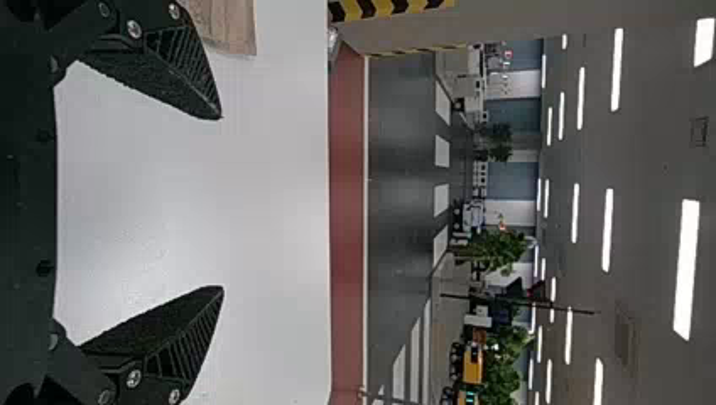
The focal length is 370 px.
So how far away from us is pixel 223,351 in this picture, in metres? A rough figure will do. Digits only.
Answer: 0.34
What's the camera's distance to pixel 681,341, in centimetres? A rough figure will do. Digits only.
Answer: 339
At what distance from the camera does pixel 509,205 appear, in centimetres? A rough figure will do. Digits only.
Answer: 1138
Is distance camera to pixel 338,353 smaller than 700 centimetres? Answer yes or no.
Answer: yes
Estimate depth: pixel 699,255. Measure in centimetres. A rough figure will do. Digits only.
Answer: 310
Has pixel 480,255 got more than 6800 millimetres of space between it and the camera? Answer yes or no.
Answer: yes
